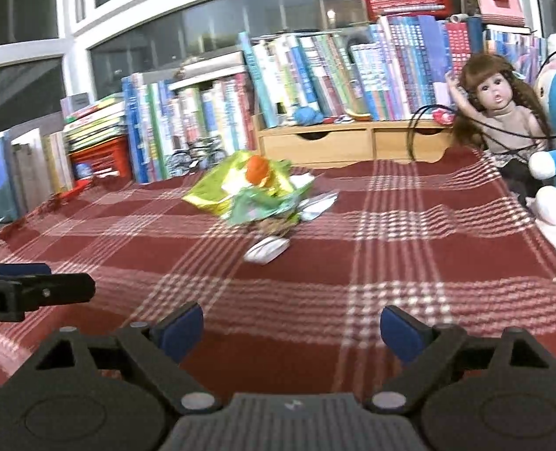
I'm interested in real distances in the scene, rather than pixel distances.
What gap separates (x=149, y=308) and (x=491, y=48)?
0.68m

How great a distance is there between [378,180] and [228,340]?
386 mm

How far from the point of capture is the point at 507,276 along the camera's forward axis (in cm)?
23.9

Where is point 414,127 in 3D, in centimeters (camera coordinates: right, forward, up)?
(27.3, 59.6, 19.8)

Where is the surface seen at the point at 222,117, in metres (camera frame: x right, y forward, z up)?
(-0.135, 0.748, 0.258)

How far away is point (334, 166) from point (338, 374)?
0.51 m

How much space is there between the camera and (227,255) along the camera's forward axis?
0.37 metres

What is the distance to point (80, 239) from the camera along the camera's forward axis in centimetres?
48.9

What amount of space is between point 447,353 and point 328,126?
635 mm

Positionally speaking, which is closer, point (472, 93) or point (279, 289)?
point (279, 289)

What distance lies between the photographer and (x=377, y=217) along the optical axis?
0.40 meters

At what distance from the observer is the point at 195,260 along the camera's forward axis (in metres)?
0.37

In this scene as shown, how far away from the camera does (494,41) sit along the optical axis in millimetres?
443

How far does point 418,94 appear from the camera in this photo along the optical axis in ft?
1.96

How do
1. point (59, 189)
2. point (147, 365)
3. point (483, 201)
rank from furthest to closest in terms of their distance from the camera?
point (59, 189), point (483, 201), point (147, 365)

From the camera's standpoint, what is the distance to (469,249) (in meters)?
0.29

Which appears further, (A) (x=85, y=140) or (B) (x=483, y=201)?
(A) (x=85, y=140)

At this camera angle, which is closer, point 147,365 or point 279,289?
point 147,365

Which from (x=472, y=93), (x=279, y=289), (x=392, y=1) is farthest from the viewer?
(x=392, y=1)

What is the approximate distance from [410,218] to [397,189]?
108 mm

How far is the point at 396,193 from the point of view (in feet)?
1.51

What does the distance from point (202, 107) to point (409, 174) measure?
51.1 centimetres

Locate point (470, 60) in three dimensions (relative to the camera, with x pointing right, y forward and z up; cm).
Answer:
(33.0, 44.5, 29.1)
